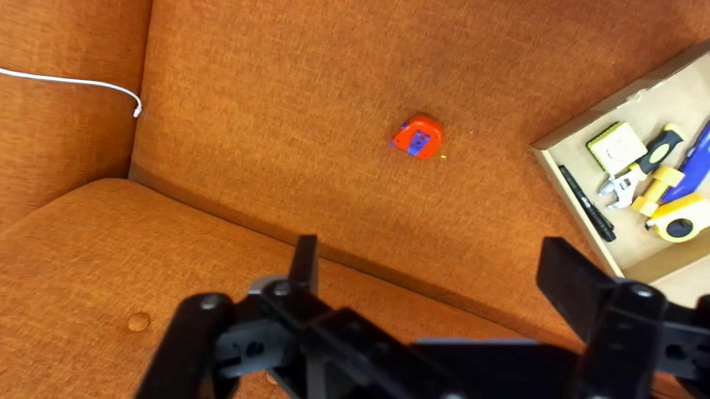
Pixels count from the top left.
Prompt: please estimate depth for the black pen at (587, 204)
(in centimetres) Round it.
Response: around 57 centimetres

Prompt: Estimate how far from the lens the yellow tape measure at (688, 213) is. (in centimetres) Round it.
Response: around 54 centimetres

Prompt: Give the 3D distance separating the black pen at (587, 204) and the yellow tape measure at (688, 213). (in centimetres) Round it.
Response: around 12 centimetres

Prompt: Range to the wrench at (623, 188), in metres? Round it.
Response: around 0.56 metres

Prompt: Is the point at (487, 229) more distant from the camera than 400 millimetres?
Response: yes

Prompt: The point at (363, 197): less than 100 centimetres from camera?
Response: yes

